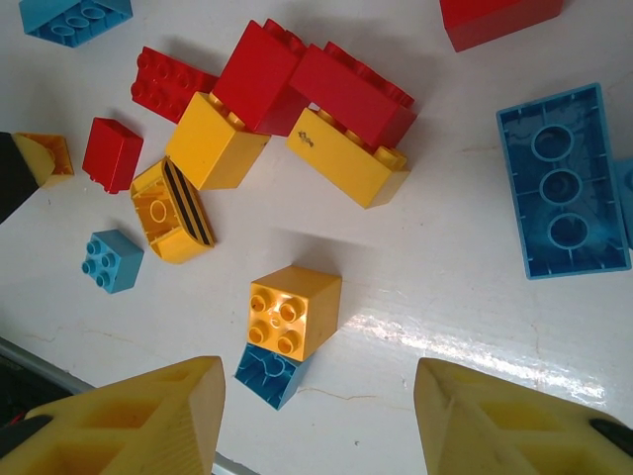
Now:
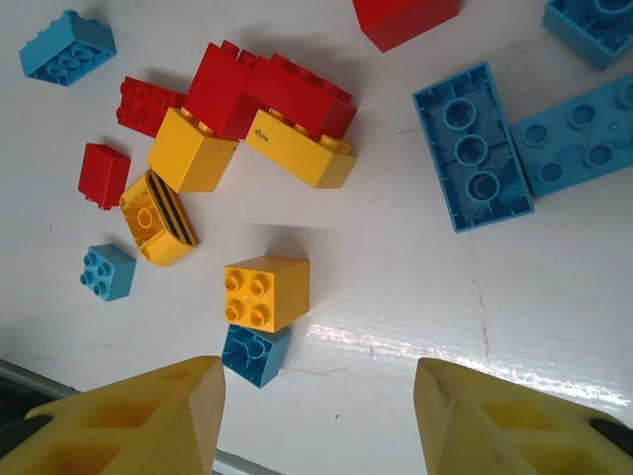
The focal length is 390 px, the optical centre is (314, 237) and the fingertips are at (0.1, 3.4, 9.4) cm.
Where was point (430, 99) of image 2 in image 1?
[515, 119]
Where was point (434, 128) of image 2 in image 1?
[516, 153]
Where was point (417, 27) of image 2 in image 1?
[506, 27]
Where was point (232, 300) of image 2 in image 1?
[258, 320]
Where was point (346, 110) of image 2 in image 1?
[406, 117]
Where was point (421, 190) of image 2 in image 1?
[485, 219]
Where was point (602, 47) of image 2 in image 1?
out of view
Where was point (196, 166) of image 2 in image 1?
[222, 163]
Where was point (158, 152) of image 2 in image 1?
[180, 142]
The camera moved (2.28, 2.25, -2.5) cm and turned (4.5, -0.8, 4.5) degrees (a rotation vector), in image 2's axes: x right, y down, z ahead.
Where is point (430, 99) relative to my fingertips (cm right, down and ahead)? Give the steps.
In image 1: (515, 119)
Lens distortion: small
Corrected for the turn = (515, 119) rotated by (-4.5, 0.8, -4.5) degrees = (509, 136)
Parallax in x = 509 - 430 = 79 px
Pixels from centre = 509 - 314 = 195 px
Depth = (focal length * move right - pixels from centre * move ahead) / parallax = (390 * 2.28 - 195 * (-2.5)) / 79 = (889.2 - (-487.5)) / 79 = 1376.7 / 79 = 17.4 cm
Right of the camera = (x - centre x) * depth / focal length = (430 - 314) * 17.4 / 390 = 5.2 cm
Down from the camera = (y - centre y) * depth / focal length = (99 - 237) * 17.4 / 390 = -6.2 cm
Offset = (right, down, depth) - fingertips = (5.2, -6.2, 17.4) - (0.1, 3.4, 9.4) = (5.1, -9.6, 8.0) cm
Between the fingers? no
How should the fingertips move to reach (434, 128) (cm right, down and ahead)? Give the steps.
In image 1: (516, 153)
Lens distortion: small
Corrected for the turn = (516, 153) rotated by (-4.5, 0.8, -4.5) degrees = (514, 168)
Parallax in x = 514 - 434 = 80 px
Pixels from centre = 514 - 314 = 200 px
Depth = (focal length * move right - pixels from centre * move ahead) / parallax = (390 * 2.28 - 200 * (-2.5)) / 80 = (889.2 - (-500)) / 80 = 1389.2 / 80 = 17.4 cm
Right of the camera = (x - centre x) * depth / focal length = (434 - 314) * 17.4 / 390 = 5.4 cm
Down from the camera = (y - centre y) * depth / focal length = (128 - 237) * 17.4 / 390 = -4.9 cm
Offset = (right, down, depth) - fingertips = (5.4, -4.9, 17.4) - (0.1, 3.4, 9.4) = (5.3, -8.3, 8.0) cm
Between the fingers? no
